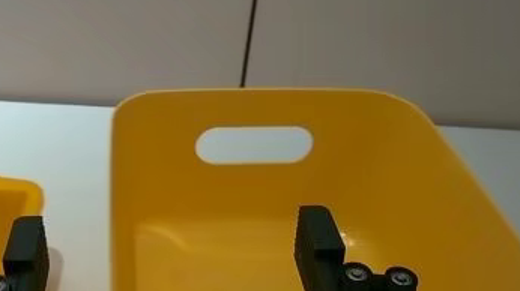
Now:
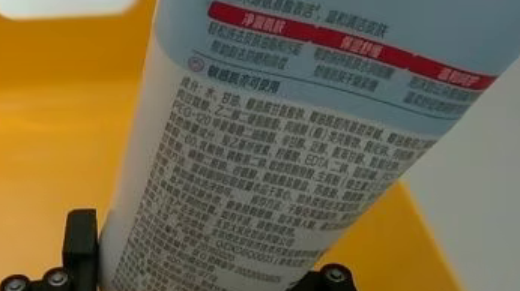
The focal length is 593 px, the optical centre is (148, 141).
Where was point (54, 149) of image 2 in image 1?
[236, 271]
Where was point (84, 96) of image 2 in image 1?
[260, 230]
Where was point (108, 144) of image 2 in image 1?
[282, 271]
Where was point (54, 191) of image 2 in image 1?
out of view
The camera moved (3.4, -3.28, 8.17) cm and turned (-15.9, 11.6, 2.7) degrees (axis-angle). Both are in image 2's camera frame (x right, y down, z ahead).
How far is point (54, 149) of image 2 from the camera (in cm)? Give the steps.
Match in image 1: (236, 271)
Lens distortion: small
Corrected for the turn = (236, 271) rotated by (15.9, -11.6, -2.7) degrees = (116, 102)
Disparity in x = 116 - 54 = 62 px
Pixels from centre = 116 - 148 = -32 px
Depth = (focal length · move right - pixels from centre · move ahead) / disparity = (593 · 3.4 - (-32) · 8.17) / 62 = (2016.2 - (-261.44)) / 62 = 2277.64 / 62 = 36.7 cm
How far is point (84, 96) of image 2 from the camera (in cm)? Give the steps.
Match in image 1: (260, 230)
Lens distortion: small
Corrected for the turn = (260, 230) rotated by (15.9, -11.6, -2.7) degrees = (138, 61)
Disparity in x = 138 - 84 = 54 px
Pixels from centre = 138 - 148 = -10 px
Depth = (focal length · move right - pixels from centre · move ahead) / disparity = (593 · 3.4 - (-10) · 8.17) / 54 = (2016.2 - (-81.7)) / 54 = 2097.9 / 54 = 38.9 cm
